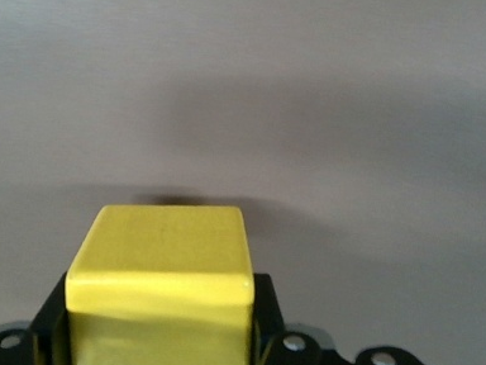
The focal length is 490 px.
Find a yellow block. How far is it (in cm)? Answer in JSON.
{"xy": [161, 290], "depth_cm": 12.4}
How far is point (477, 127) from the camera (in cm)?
18.5
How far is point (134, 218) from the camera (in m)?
0.158
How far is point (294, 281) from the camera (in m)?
0.199
